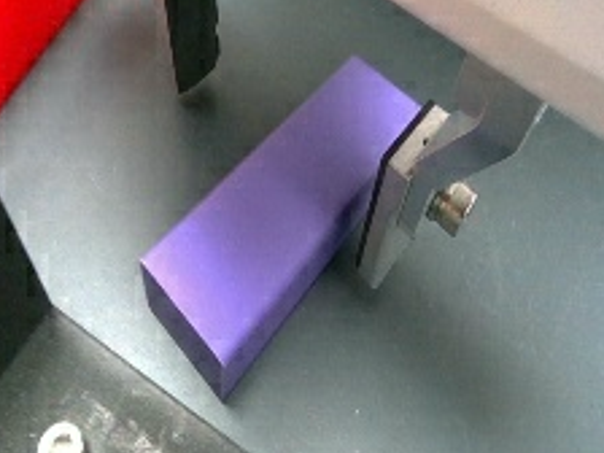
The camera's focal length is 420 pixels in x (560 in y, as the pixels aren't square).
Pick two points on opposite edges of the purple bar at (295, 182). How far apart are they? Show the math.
Actual span: about 10.1 cm
Edge pixels: (176, 338), (380, 73)
Span in the image = sqrt((380 - 176)^2 + (338 - 73)^2) = 334 px
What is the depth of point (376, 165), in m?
0.133
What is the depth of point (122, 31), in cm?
18.6
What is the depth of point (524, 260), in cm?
14.7
